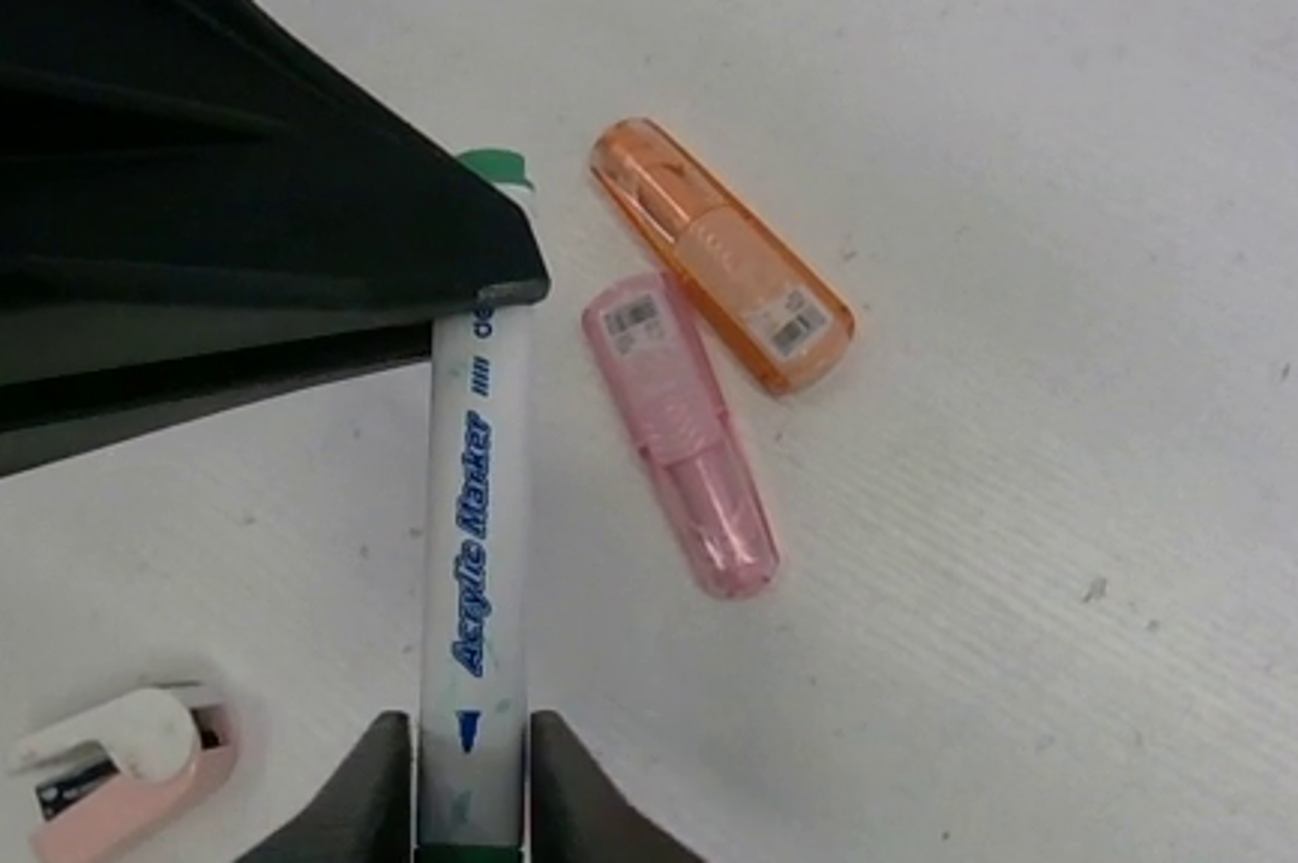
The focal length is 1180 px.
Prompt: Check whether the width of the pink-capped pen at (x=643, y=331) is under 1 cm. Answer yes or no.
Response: no

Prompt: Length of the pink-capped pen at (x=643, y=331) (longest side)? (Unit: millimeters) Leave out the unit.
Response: 85

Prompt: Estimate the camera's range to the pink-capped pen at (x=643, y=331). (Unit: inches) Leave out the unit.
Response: 11.7

